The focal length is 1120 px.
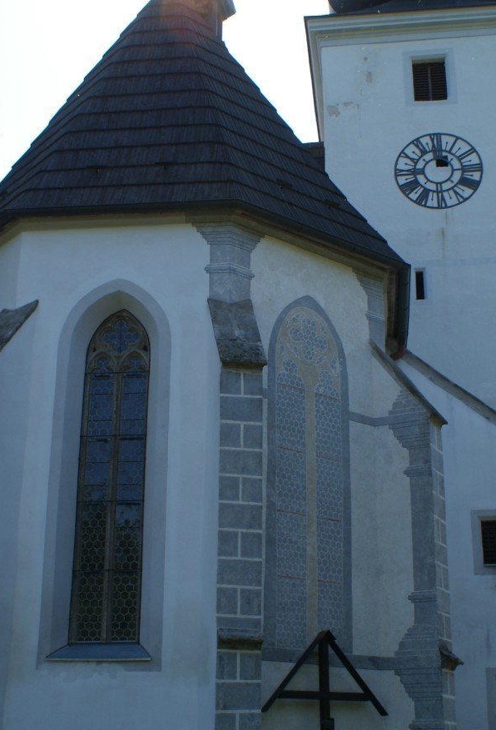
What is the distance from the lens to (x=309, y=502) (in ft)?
39.3

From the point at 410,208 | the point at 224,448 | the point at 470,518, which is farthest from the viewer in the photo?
the point at 410,208

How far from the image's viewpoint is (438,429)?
12.9 metres

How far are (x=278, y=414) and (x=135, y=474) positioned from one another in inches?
67.6

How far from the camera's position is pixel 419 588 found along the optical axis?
1213 cm

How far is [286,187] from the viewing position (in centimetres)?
1323

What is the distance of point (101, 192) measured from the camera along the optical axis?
12335 millimetres

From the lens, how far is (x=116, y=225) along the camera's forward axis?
1225 centimetres

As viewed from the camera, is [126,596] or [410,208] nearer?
[126,596]

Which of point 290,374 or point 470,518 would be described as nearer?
point 290,374

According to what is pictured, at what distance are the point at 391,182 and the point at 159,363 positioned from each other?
413 inches

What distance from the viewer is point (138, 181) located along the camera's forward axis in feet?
40.8

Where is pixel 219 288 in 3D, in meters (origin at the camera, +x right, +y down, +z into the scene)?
(-0.31, -0.82, 11.89)

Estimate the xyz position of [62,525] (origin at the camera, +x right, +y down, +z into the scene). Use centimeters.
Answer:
(-184, 160, 1114)

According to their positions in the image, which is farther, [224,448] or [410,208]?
[410,208]

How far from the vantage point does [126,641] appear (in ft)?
35.3

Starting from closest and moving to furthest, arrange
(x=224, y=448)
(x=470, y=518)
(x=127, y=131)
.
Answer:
(x=224, y=448), (x=127, y=131), (x=470, y=518)

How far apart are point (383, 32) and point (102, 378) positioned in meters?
12.9

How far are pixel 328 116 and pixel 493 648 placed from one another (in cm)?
1078

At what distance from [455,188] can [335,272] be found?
8.22 metres

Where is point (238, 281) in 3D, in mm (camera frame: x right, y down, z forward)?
(-104, -895, 12012)

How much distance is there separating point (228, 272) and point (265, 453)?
196 centimetres

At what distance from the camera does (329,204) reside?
13893 mm
